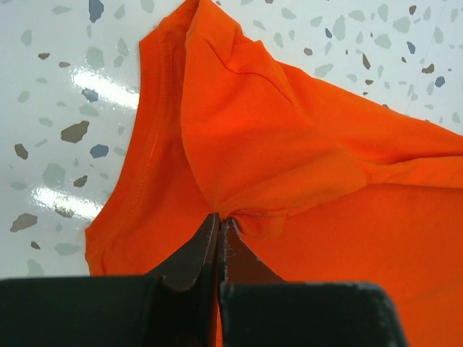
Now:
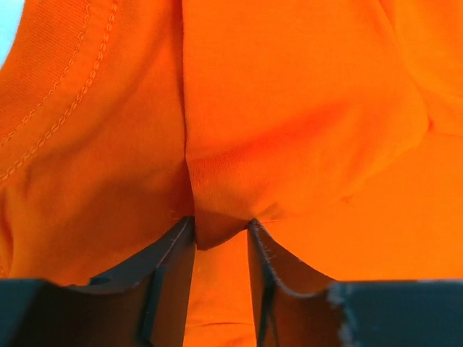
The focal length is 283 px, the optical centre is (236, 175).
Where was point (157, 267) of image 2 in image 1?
on the gripper
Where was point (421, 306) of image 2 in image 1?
on the gripper
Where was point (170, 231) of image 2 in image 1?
on the gripper
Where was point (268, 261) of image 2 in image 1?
on the gripper
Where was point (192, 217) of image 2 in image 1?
on the gripper
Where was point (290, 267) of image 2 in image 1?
on the gripper
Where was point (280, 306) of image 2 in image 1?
on the gripper
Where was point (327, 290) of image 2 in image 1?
on the gripper
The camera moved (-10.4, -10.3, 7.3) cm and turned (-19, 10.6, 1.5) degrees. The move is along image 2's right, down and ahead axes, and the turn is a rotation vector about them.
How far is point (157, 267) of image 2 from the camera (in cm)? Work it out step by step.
Same point in image 1: it moves with the camera, so can't triangulate
Depth by eye ≈ 8.1 cm
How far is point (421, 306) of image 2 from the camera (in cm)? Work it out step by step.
Same point in image 1: it moves with the camera, so can't triangulate
Depth by eye ≈ 3.2 cm
